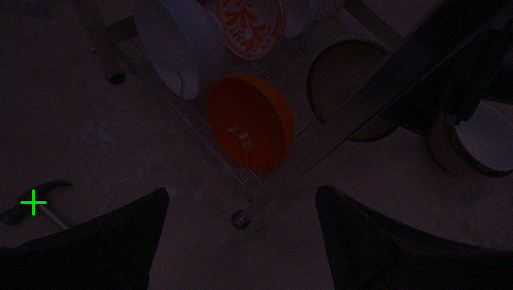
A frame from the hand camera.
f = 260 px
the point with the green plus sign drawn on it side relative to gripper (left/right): Left
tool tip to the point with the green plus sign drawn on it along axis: 6.0 centimeters
